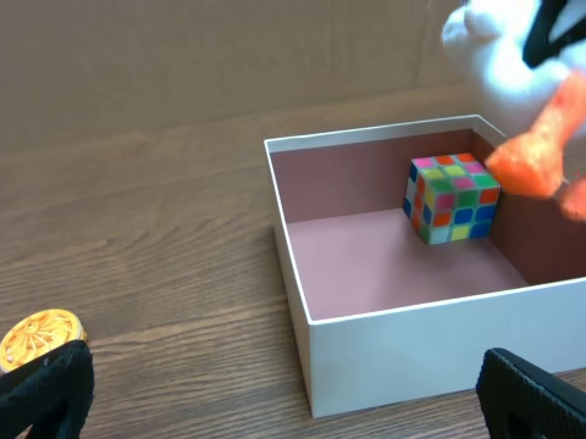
Operator: Which direction, right or left, would the duck at (531, 73) travel in this view if relocated farther from the gripper on the same side?
A: right B: left
Robot: A
Operator: Could the gripper sweep through the whole left half of the photo and hit the duck at (531, 73)?
A: yes B: no
Robot: B
